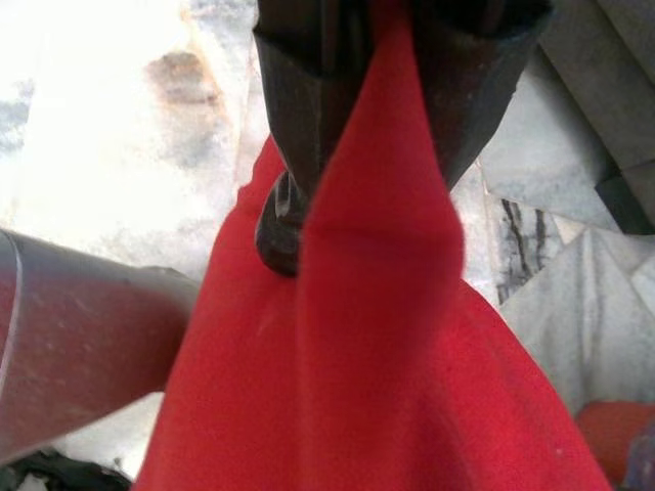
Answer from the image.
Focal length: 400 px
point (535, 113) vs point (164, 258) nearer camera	point (164, 258)
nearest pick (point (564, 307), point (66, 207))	point (66, 207)
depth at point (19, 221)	593 millimeters
